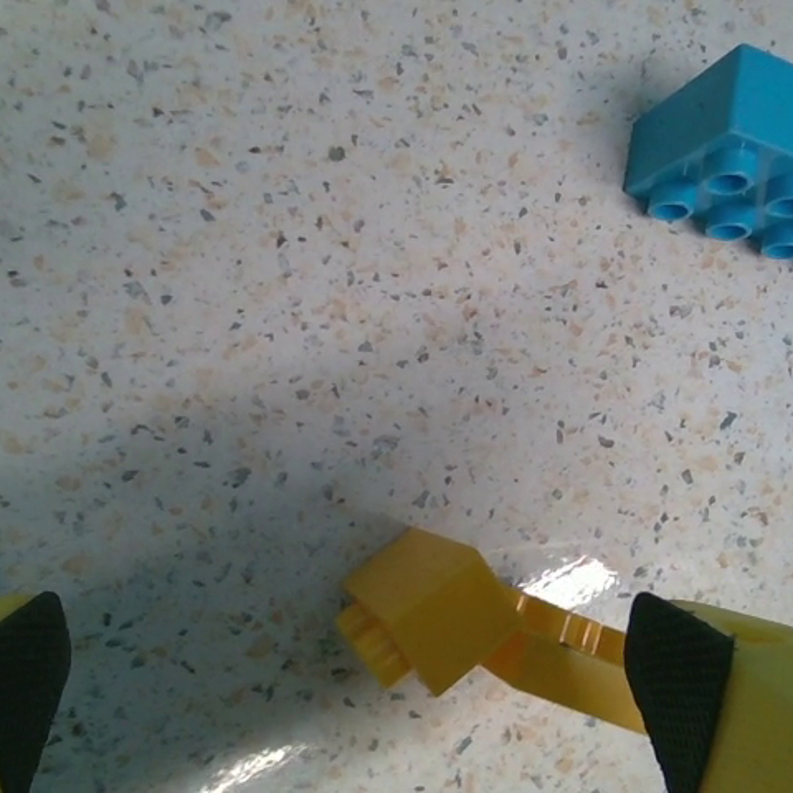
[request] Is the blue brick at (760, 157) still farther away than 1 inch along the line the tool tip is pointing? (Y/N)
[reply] Y
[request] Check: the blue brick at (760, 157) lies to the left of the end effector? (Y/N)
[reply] N
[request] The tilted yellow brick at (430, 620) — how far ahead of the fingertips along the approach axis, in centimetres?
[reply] Around 0.6 centimetres forward.
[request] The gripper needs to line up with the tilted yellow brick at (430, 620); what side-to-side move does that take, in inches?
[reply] That's 0.5 inches to the right.
